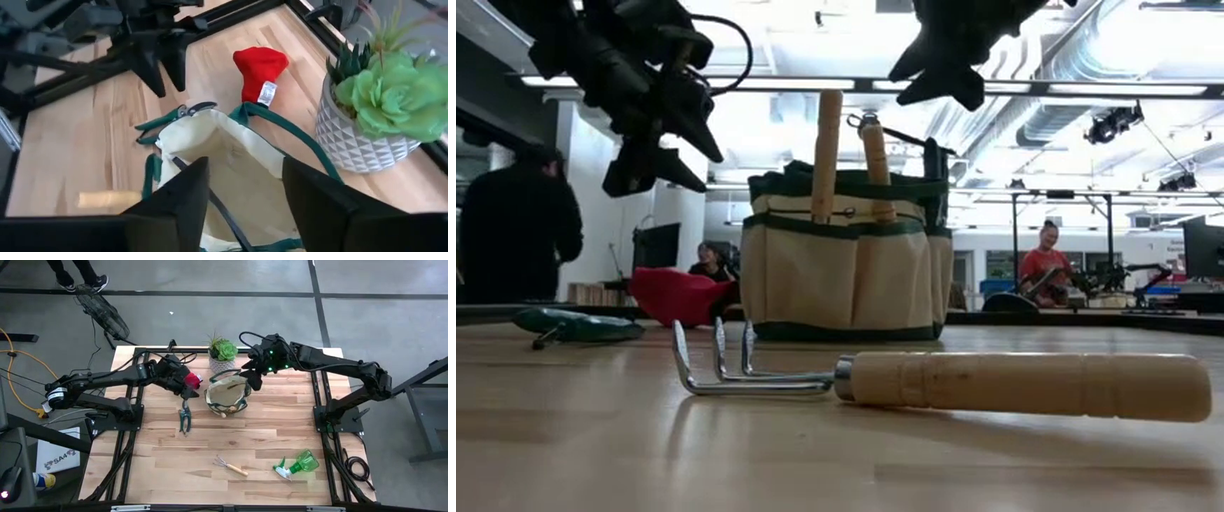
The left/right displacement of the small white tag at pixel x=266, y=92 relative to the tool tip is 5 centimetres to the right.
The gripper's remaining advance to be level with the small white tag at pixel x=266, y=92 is 28 centimetres.
